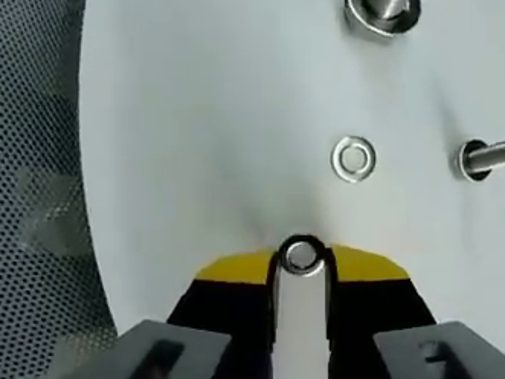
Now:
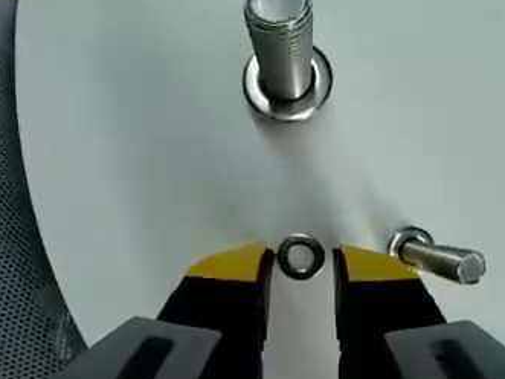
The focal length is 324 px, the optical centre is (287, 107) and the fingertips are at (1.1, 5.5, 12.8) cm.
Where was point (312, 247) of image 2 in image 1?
[367, 153]
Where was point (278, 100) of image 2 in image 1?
[373, 13]
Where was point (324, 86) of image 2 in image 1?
[412, 17]
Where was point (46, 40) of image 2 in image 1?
out of view
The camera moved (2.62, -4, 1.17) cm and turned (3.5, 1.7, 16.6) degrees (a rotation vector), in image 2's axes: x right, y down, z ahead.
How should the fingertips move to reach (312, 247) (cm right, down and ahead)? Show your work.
Match in image 1: (367, 153)
Lens distortion: too large to triangulate
Depth by eye ~ 12.8 cm
Right of the camera ~ 1.0 cm
Down from the camera ~ 5.9 cm
Offset = (right, down, depth) - fingertips = (1.0, 5.9, 12.8) - (1.1, 5.5, 12.8) = (-0.1, 0.4, 0.0) cm
Would the fingertips close on that exact spot? yes
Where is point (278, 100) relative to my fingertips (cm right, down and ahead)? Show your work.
Match in image 1: (373, 13)
Lens distortion: too large to triangulate
Depth by eye ~ 13.3 cm
Right of the camera = (x - centre x) * depth / focal length = (278 - 287) * 13.3 / 324 = -0.4 cm
Down from the camera = (y - centre y) * depth / focal length = (100 - 107) * 13.3 / 324 = -0.3 cm
Offset = (right, down, depth) - fingertips = (-0.4, -0.3, 13.3) - (1.1, 5.5, 12.8) = (-1.5, -5.8, 0.5) cm
Would the fingertips close on that exact spot? no
